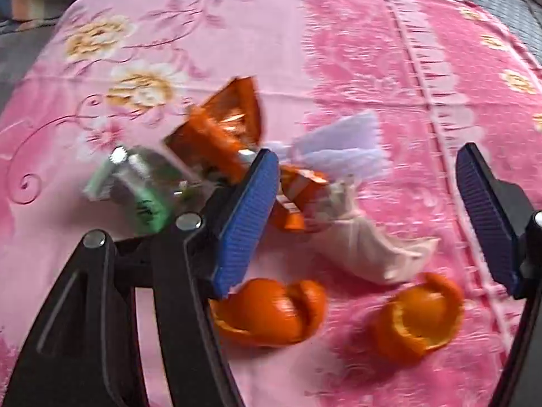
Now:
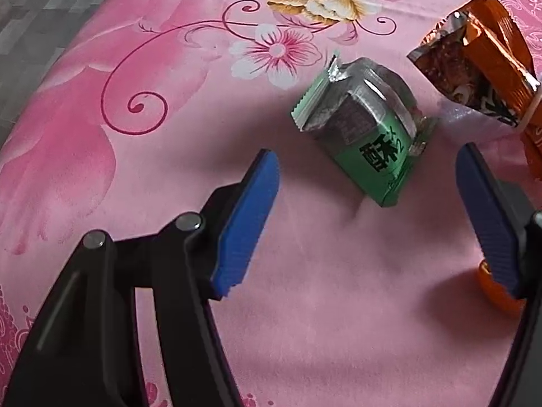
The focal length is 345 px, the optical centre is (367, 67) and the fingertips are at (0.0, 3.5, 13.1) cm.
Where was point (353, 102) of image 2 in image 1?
[119, 181]
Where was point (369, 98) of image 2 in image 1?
[130, 177]
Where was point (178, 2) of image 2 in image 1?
[51, 100]
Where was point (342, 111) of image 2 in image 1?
[117, 186]
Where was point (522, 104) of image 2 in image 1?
[241, 175]
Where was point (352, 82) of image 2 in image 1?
[120, 167]
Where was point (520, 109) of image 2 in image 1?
[237, 181]
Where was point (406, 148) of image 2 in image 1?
[168, 209]
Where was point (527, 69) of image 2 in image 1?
[255, 144]
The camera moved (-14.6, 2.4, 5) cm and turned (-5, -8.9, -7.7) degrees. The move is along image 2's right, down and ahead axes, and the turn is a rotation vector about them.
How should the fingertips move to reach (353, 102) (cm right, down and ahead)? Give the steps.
In image 1: (119, 181)
Lens distortion: too large to triangulate
Depth by eye: about 16.8 cm
Right of the camera = (x - centre x) * depth / focal length = (353 - 367) * 16.8 / 345 = -0.7 cm
Down from the camera = (y - centre y) * depth / focal length = (102 - 67) * 16.8 / 345 = 1.7 cm
From the fingertips = (right, down, depth) - fingertips = (-0.7, 1.7, 16.8) - (0.0, 3.5, 13.1) = (-0.7, -1.8, 3.7) cm
Between the fingers? no
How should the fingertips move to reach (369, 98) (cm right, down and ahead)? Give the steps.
In image 1: (130, 177)
Lens distortion: too large to triangulate
Depth by eye: about 17.3 cm
Right of the camera = (x - centre x) * depth / focal length = (369 - 367) * 17.3 / 345 = 0.1 cm
Down from the camera = (y - centre y) * depth / focal length = (98 - 67) * 17.3 / 345 = 1.6 cm
From the fingertips = (right, down, depth) - fingertips = (0.1, 1.6, 17.3) - (0.0, 3.5, 13.1) = (0.1, -1.9, 4.2) cm
Between the fingers? no
